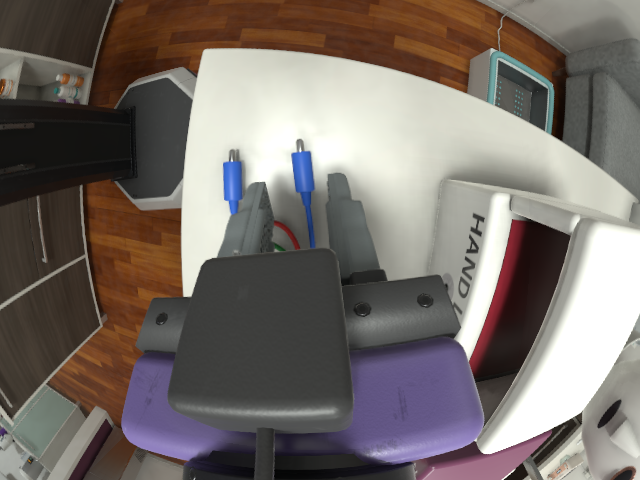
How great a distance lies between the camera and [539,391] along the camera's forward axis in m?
0.084

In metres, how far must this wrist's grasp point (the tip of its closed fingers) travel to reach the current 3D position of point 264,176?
0.050

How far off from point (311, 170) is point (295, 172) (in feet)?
0.036

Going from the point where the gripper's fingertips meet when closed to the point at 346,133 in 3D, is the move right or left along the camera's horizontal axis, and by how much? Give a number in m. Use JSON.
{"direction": "right", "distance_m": 0.031}

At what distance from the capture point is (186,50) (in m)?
0.818

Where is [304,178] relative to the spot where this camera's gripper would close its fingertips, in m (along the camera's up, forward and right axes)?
(0.016, 0.022, 0.002)

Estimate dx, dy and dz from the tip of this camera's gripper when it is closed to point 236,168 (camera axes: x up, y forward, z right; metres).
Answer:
(0.025, 0.021, -0.046)

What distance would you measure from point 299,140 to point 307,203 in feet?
0.146

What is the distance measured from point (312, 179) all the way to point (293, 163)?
0.017 m

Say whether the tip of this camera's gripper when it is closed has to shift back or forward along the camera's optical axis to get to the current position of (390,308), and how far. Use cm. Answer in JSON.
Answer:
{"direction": "back", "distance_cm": 8.8}

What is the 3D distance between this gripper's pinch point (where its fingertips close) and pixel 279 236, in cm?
5.7

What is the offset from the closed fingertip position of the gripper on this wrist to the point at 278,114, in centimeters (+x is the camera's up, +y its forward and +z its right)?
(6.5, 2.1, -1.8)

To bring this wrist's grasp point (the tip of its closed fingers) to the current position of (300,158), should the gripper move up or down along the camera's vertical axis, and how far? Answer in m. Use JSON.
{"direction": "up", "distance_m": 0.029}

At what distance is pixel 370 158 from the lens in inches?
7.35

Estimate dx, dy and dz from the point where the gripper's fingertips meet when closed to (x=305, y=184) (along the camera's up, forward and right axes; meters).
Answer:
(0.013, 0.023, 0.002)

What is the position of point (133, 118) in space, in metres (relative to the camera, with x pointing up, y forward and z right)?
(0.401, 0.669, -0.615)

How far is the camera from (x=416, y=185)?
192 mm

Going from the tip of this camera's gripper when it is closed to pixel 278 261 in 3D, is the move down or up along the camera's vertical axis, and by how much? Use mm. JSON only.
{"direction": "down", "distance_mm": 30}

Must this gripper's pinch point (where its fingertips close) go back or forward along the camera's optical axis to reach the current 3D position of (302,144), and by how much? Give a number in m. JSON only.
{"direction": "forward", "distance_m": 0.019}

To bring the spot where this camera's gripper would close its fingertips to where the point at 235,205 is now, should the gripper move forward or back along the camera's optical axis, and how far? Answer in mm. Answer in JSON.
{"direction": "forward", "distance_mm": 30}
